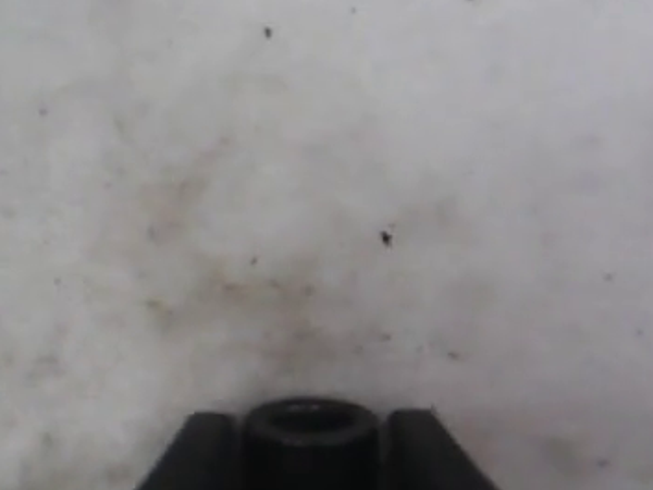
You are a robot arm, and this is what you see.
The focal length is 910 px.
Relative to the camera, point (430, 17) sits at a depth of 120 mm.
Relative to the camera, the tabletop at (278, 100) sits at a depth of 121 mm.
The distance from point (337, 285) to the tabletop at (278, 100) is 26 mm.
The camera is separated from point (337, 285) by 124 mm.
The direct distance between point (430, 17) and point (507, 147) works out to 20 mm.
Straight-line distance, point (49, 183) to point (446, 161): 54 mm.
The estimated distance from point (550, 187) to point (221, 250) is 46 mm.
